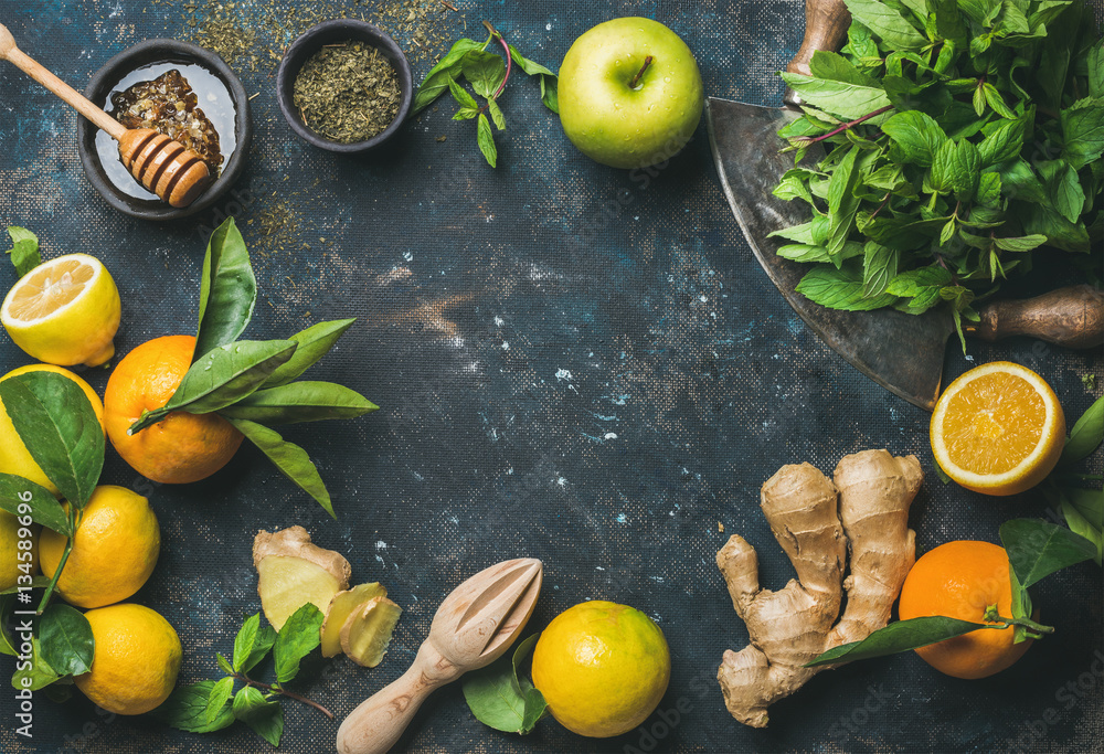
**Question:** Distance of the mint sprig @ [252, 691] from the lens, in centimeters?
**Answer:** 44.8

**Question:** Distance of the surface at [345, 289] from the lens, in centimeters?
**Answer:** 47.6

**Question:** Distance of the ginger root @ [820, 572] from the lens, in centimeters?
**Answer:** 45.4

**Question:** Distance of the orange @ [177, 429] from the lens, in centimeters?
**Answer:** 41.8

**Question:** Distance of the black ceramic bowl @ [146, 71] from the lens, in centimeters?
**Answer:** 46.1

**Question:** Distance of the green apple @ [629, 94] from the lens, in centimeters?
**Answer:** 43.0

